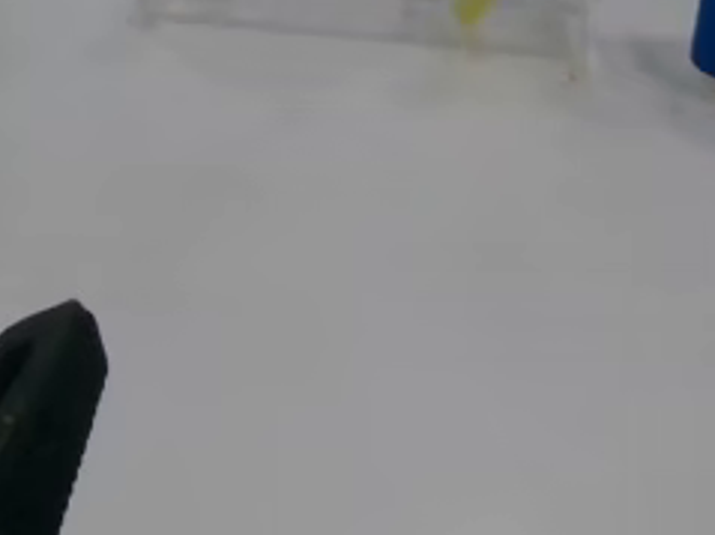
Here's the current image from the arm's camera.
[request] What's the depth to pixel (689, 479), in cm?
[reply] ~29.6 centimeters
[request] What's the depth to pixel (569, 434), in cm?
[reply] ~30.9 centimeters
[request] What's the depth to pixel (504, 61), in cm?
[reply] ~53.2 centimeters
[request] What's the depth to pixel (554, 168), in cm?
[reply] ~44.3 centimeters
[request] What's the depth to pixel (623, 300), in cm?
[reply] ~36.9 centimeters
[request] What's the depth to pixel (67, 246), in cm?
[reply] ~37.4 centimeters
